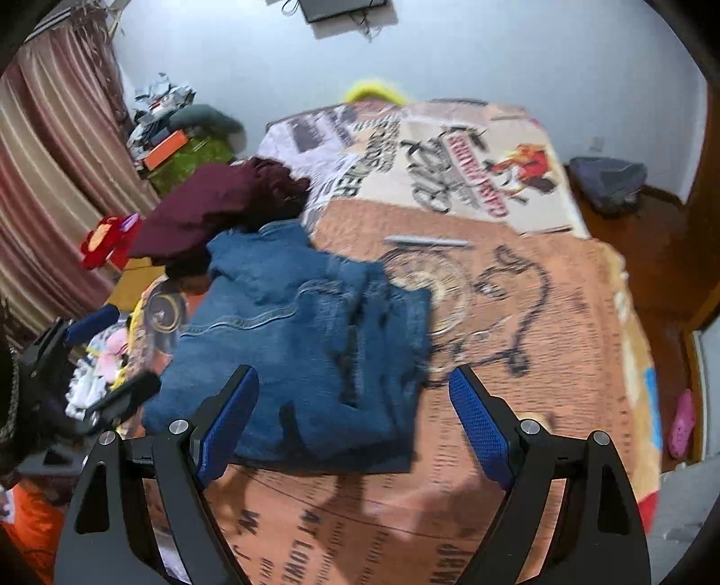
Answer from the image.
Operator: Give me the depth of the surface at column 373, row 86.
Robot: Roughly 1.097 m from the viewpoint.
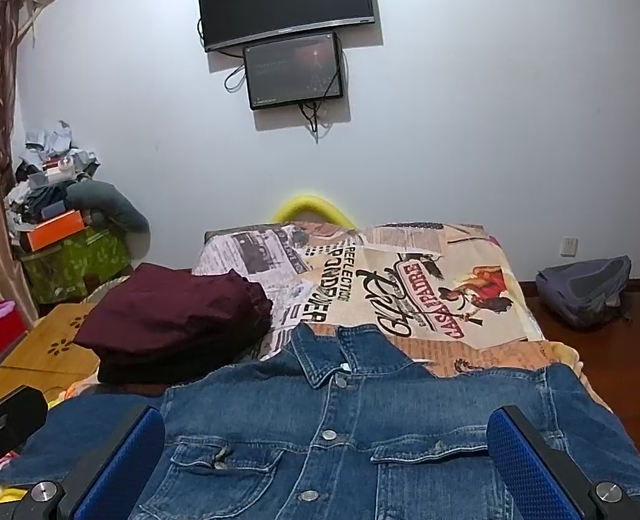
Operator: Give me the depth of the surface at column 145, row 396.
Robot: Roughly 0.507 m from the viewpoint.
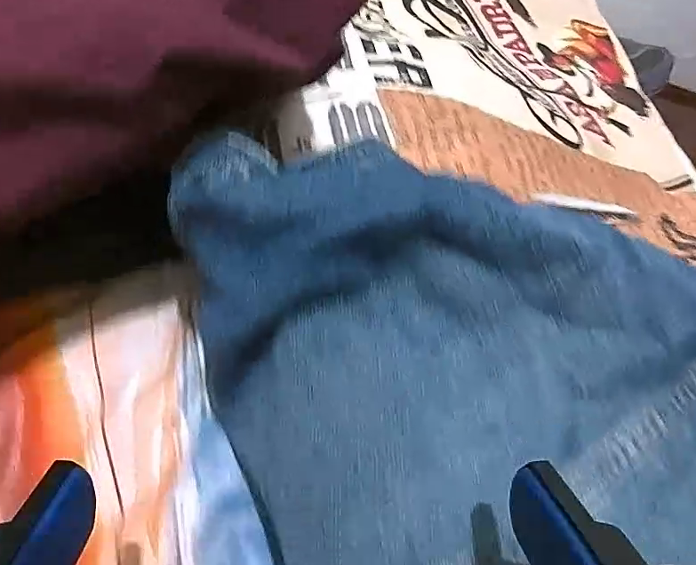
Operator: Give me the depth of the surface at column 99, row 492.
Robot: Roughly 0.178 m from the viewpoint.
